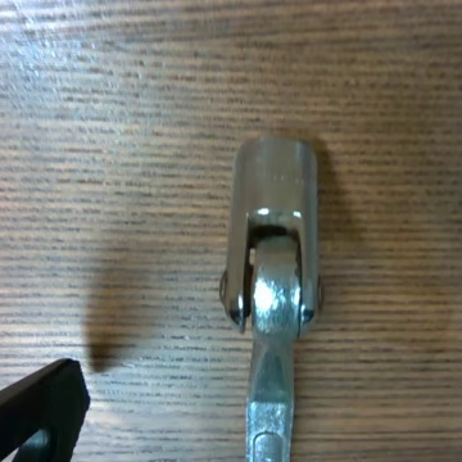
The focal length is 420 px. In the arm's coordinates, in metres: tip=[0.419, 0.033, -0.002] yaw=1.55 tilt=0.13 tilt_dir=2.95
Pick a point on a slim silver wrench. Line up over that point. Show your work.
Slim silver wrench: at (268, 289)
Going straight down, the gripper lands at: (282, 379)
Offset right in the picture ≈ -0.003 m
Offset up in the picture ≈ 0.033 m
Picture right, in the arm's axes = (cos(yaw), sin(yaw)) = (cos(1.55), sin(1.55)) = (0.021, 1.000)
Picture up, in the arm's axes = (-sin(yaw), cos(yaw)) = (-1.000, 0.021)
Move = offset right · picture right + offset up · picture up = -0.003 · (0.021, 1.000) + 0.033 · (-1.000, 0.021) = (-0.033, -0.002) m
Goal = tip + move = (0.419, 0.033) + (-0.033, -0.002) = (0.386, 0.031) m
Distance to move = √((-0.033)² + (-0.002)²) = 0.033 m
Lined up before moving (within 0.02 m)? 0.033 ≥ 0.02, so no
